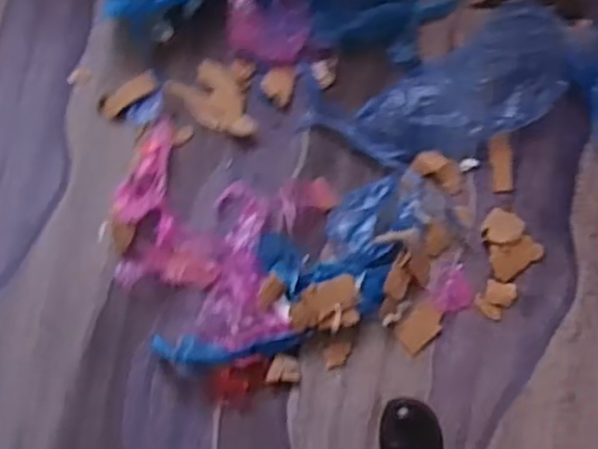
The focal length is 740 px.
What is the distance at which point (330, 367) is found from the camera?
1.216 meters

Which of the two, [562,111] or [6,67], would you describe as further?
[6,67]

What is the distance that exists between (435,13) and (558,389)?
64.3 cm

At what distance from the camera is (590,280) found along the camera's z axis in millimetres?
1171

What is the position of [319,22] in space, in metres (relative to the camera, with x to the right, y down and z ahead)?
(0.035, -0.339, 1.236)

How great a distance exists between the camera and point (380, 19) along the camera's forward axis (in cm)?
119.3

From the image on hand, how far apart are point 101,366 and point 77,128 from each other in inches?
16.44

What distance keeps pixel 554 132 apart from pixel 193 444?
0.788 metres

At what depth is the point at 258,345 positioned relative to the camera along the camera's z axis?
122.0 centimetres

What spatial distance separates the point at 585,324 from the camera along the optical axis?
3.810 feet

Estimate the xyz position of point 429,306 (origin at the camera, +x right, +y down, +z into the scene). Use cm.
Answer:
(21.5, 13.4, 120.7)

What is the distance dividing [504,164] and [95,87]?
2.336ft

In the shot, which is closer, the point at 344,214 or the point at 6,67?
the point at 344,214

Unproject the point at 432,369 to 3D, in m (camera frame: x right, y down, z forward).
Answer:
(0.220, 0.238, 1.206)

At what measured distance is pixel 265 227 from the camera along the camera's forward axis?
1.237m

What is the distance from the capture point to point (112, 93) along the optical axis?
1.291 meters

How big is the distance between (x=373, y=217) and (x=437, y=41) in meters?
0.321

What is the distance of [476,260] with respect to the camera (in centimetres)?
119.7

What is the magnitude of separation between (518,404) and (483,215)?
0.309 metres

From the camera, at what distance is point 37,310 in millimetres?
1288
